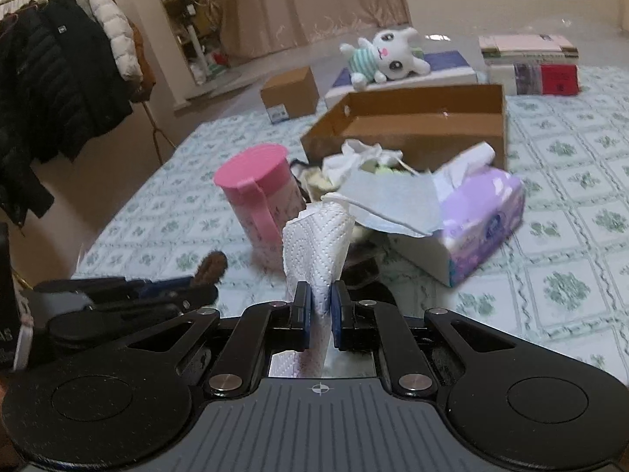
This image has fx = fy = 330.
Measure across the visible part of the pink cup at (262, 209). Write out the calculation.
Physical span ≈ 7.8 cm
Endpoints: (239, 222), (298, 190)
Span in the image = √((298 − 239)² + (222 − 190)²) = 67 px
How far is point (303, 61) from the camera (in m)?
1.527
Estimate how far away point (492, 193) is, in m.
0.295
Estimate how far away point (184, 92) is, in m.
1.894
